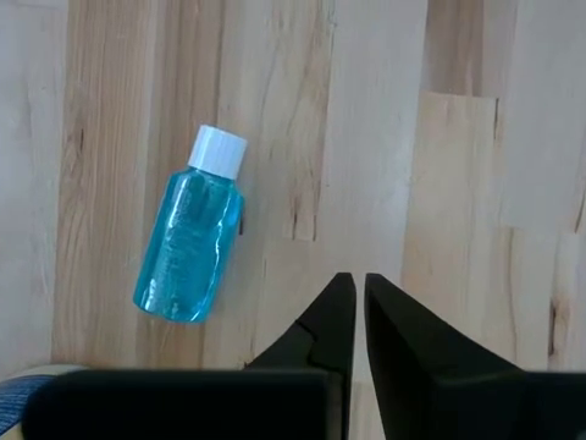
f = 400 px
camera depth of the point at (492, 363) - 58 millimetres
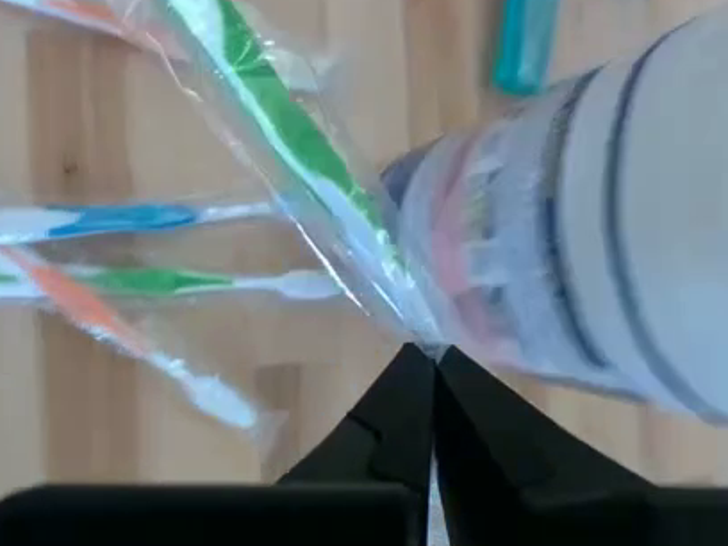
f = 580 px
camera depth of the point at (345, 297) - 290 millimetres
